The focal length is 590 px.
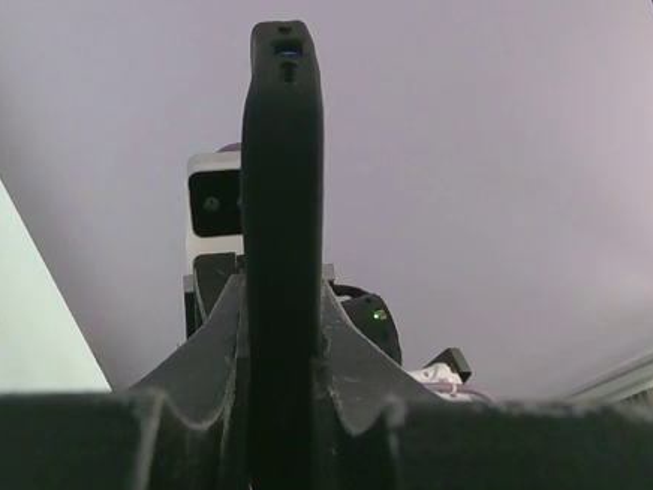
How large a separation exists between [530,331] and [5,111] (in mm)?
858

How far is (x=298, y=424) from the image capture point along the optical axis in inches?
3.81

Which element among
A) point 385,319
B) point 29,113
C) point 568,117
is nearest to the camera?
point 385,319

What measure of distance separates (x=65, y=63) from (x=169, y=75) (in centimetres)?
14.7

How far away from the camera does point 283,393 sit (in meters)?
0.096

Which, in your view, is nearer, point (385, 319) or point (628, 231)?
point (385, 319)

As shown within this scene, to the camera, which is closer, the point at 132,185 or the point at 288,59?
the point at 288,59

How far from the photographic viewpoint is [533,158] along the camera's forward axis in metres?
0.890

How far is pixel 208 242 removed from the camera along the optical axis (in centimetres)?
31.6

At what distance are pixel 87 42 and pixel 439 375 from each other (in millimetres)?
635

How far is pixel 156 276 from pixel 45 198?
196 millimetres

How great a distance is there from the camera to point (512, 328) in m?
0.948

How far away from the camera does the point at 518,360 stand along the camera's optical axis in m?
0.961

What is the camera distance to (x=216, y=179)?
30.8 centimetres

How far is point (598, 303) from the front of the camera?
3.132ft

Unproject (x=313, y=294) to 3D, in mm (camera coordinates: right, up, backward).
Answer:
(-2, -8, -95)

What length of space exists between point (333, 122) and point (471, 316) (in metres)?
0.373

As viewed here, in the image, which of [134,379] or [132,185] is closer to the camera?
[132,185]

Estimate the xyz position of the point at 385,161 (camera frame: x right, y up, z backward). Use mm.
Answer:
(86, 124, -865)

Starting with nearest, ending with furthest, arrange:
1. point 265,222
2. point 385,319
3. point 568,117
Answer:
1. point 265,222
2. point 385,319
3. point 568,117

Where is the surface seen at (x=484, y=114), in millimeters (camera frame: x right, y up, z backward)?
(231, 192, -867)

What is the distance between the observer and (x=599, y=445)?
34mm

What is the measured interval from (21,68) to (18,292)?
0.328 m
